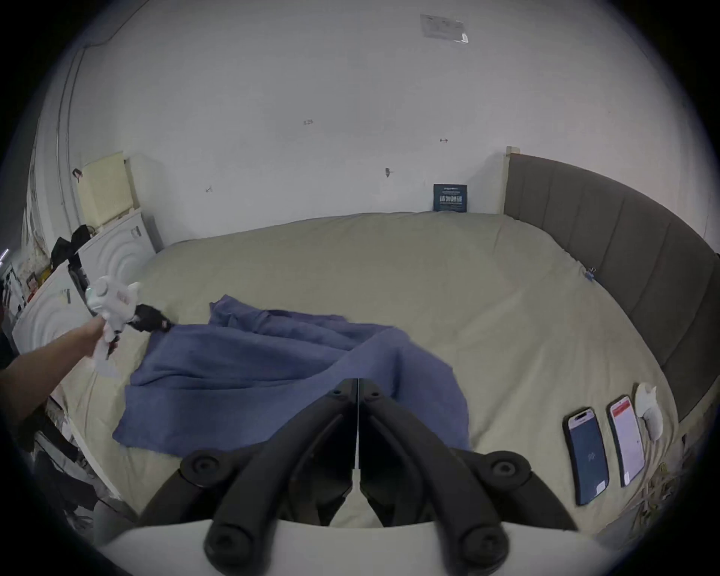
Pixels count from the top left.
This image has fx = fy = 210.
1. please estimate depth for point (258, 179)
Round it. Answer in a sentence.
The distance between the lens and point (258, 179) is 91 centimeters.
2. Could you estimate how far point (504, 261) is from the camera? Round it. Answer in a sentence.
Seen from the camera, point (504, 261) lies at a depth of 48 centimeters.
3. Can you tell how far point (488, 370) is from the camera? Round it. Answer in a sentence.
The scene depth at point (488, 370) is 26 centimeters.
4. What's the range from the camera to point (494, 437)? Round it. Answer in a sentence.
The distance from the camera to point (494, 437) is 19 centimeters.
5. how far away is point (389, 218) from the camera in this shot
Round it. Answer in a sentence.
The camera's distance to point (389, 218) comes out to 86 centimeters.
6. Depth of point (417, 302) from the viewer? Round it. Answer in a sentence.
Point (417, 302) is at a depth of 40 centimeters.
